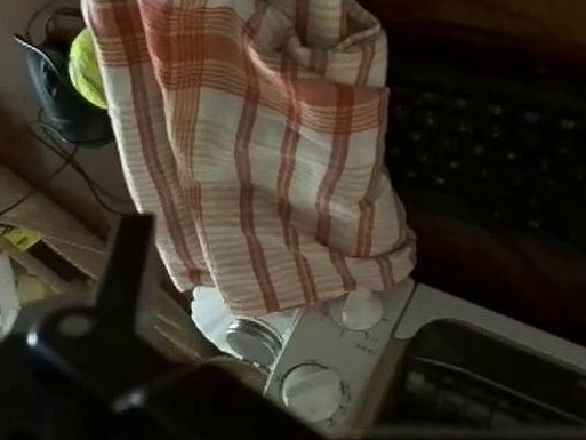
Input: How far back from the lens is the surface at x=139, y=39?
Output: That's 19.4 inches.
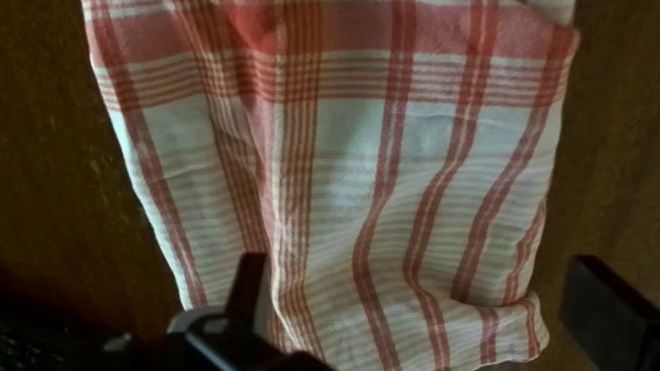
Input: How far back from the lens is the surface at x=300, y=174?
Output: That's 9.3 inches.
